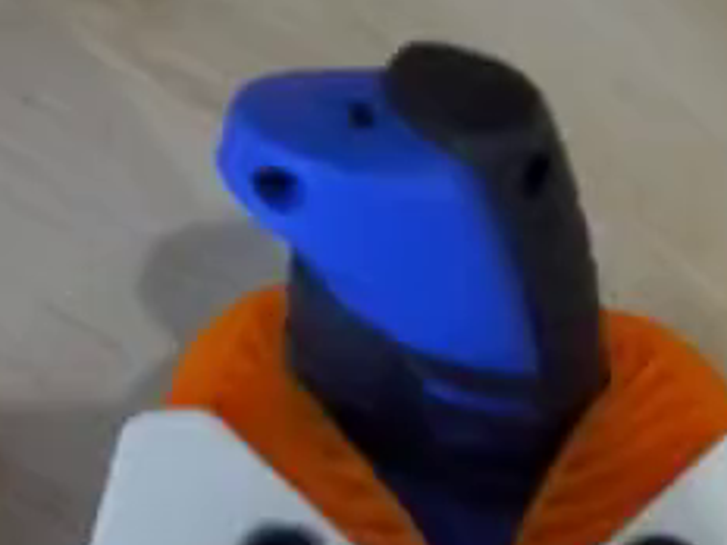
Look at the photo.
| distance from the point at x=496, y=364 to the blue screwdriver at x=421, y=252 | 2.1 centimetres |
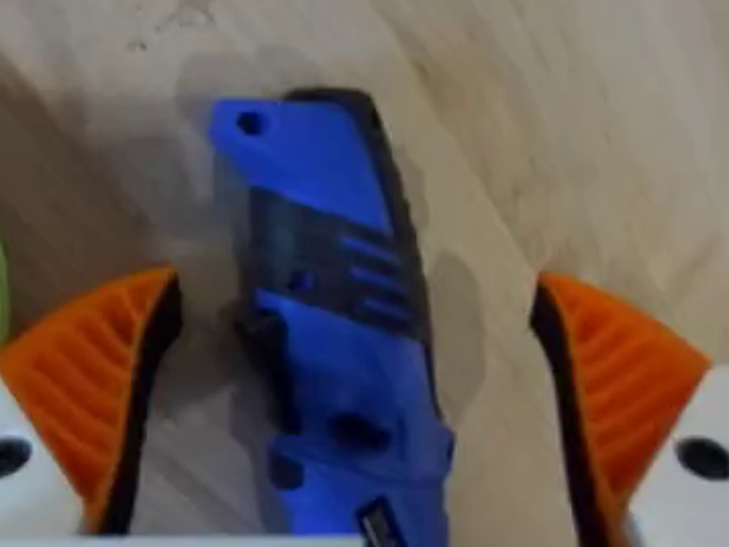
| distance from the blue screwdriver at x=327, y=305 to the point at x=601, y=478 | 8.2 centimetres |
